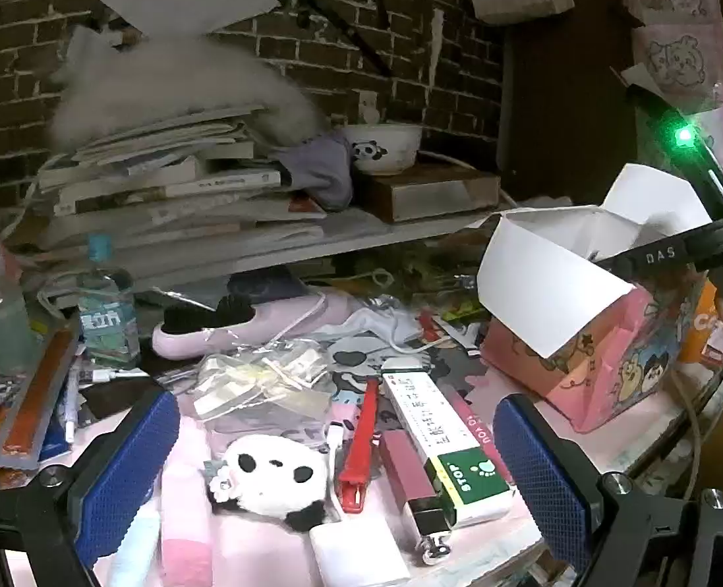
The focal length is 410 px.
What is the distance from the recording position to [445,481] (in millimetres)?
202

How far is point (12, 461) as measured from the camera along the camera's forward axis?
0.508ft

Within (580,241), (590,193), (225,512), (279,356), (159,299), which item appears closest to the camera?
(225,512)

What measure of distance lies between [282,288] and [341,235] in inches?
3.25

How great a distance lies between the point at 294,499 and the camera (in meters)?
0.19

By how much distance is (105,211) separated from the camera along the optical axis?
1.160 feet

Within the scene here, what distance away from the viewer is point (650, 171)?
342 millimetres

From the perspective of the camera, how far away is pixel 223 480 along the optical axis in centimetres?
18.7

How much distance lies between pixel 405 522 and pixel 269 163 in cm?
39.8

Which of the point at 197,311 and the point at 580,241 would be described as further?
the point at 580,241

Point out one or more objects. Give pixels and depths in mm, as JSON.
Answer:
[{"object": "panda plush", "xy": [277, 475], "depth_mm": 192}, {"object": "panda bowl", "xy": [385, 149], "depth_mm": 461}, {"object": "red clip", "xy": [357, 459], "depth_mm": 226}, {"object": "pink tube", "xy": [184, 518], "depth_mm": 174}, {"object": "green-and-white carton", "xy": [445, 439], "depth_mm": 234}, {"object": "pink cartoon box", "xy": [603, 367], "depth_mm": 262}]

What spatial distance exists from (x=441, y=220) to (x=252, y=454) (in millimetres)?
361

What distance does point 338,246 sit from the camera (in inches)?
16.16

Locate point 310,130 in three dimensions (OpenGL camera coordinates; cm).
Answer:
(-6.9, 22.6, -52.8)

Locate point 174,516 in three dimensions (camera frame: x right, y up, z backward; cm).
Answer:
(-9.6, -11.9, -17.4)

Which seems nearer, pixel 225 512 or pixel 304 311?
pixel 225 512

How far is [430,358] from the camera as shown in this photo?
0.37 m

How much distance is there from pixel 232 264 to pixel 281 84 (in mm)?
304
